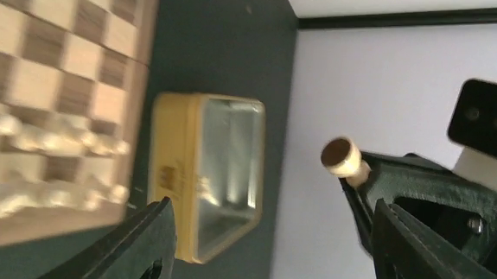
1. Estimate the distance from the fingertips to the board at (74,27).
0.22 metres
